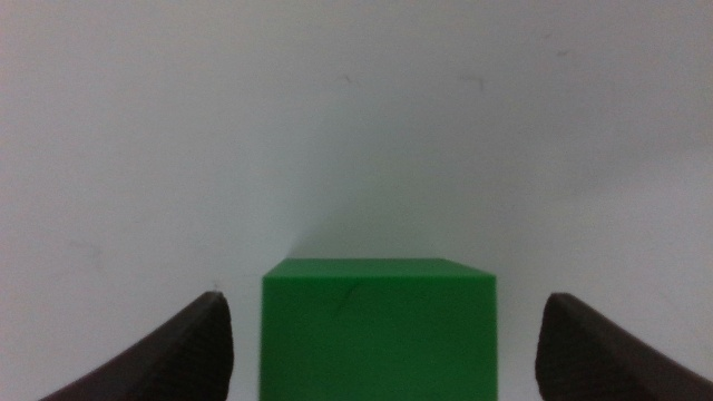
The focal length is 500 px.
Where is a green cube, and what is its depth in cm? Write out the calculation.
Location: (379, 328)
Edge pixels: (261, 329), (496, 329)
Size in pixels = 496 − 261 = 235 px
Physical size ≈ 5.4 cm
Depth = focal length × physical size / size in pixels = 500 × 5.4 / 235 = 11.5 cm
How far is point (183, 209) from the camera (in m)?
0.149
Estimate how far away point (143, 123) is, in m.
0.150
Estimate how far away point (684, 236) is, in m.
0.163
